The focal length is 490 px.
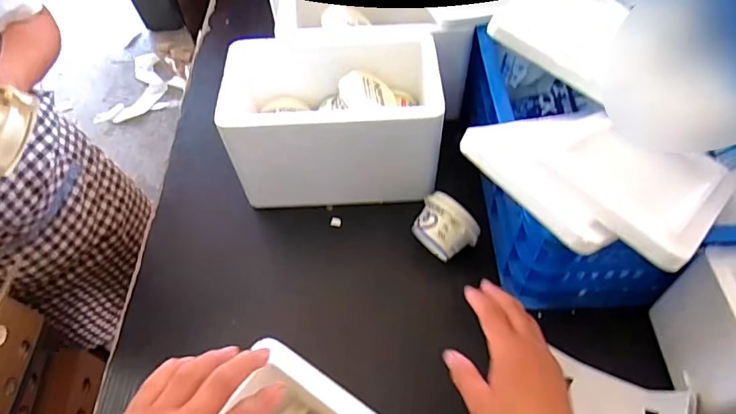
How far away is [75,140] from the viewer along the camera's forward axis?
2.637 feet

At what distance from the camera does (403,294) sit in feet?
2.20

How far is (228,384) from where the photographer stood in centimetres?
35.7

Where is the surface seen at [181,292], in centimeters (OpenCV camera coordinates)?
(-25.3, 11.5, 67.2)

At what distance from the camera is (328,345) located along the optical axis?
2.120 feet

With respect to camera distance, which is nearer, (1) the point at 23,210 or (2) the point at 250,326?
(2) the point at 250,326

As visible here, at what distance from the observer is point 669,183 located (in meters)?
0.50

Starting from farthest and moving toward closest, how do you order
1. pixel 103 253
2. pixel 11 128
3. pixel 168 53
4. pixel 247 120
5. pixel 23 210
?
pixel 168 53 > pixel 103 253 > pixel 23 210 > pixel 247 120 > pixel 11 128

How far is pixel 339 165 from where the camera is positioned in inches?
27.33

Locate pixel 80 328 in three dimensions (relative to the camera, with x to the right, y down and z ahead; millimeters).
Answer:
(-579, 245, 995)

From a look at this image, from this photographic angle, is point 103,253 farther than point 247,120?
Yes

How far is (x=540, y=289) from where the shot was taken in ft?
2.00

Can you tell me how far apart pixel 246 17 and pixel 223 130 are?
51.0cm

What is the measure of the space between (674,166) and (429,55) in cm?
32.3

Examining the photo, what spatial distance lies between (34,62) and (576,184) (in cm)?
70.5

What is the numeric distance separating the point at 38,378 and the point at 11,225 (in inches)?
14.81

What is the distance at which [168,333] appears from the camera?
0.65 m

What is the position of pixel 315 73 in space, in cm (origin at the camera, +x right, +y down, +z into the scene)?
(-7.9, -20.0, 74.1)

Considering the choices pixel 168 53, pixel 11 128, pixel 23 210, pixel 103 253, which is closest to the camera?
pixel 11 128

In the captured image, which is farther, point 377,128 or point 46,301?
point 46,301

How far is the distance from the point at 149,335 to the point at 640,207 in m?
0.59

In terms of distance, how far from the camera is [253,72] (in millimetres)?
692

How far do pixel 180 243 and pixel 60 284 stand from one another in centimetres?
33.5
